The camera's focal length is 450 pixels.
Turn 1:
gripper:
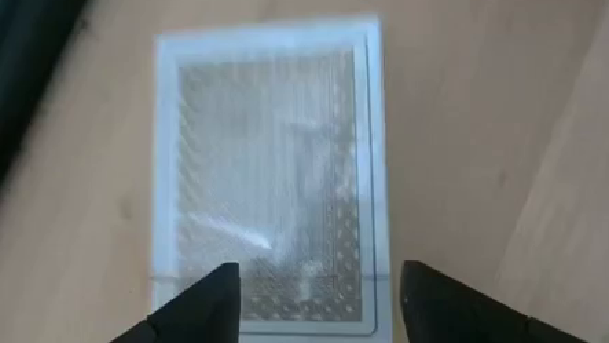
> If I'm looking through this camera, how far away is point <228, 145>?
13.7 centimeters.
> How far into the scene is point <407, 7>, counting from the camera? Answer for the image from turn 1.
14.4 centimeters.
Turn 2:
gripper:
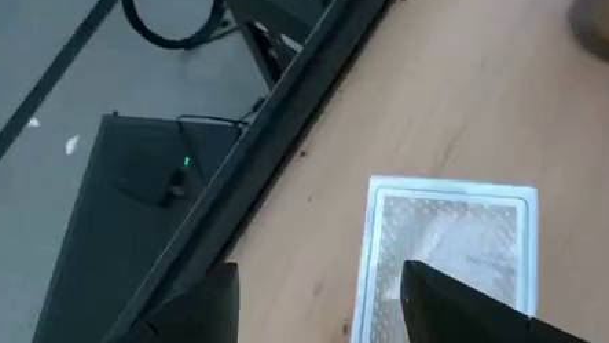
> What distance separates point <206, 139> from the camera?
64.7 centimeters.
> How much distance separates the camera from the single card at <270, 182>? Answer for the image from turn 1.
13.2 centimeters.
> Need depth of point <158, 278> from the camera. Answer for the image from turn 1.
13.7 centimeters.
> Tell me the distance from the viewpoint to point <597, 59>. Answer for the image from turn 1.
13.6 centimeters.
